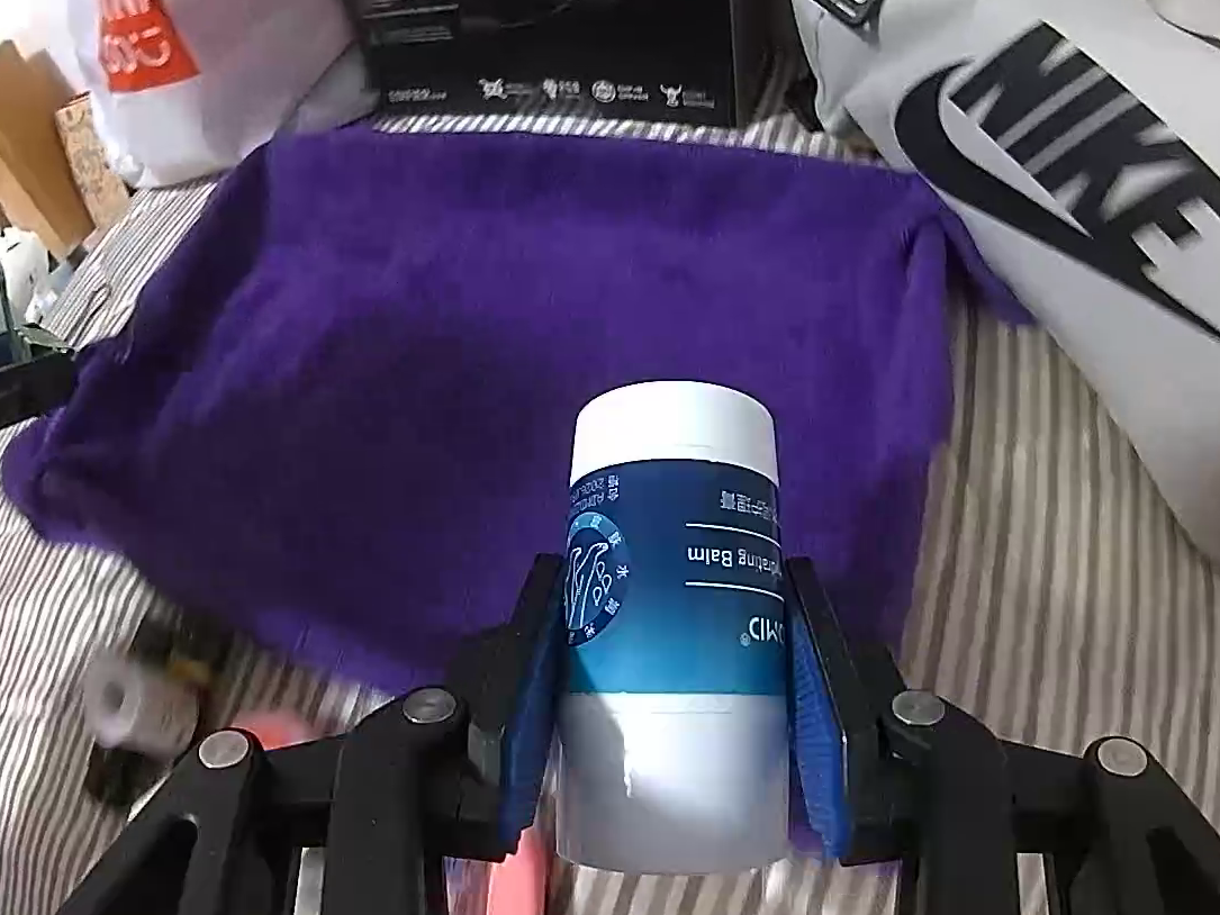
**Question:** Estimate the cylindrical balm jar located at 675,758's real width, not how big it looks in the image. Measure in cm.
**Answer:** I'd say 3.1cm.

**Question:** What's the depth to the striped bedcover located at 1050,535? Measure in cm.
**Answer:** 18.8cm.

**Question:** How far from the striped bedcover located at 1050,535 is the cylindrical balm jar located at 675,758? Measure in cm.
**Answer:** Roughly 15.8cm.

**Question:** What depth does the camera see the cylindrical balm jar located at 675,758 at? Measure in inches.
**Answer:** Close to 3.2in.

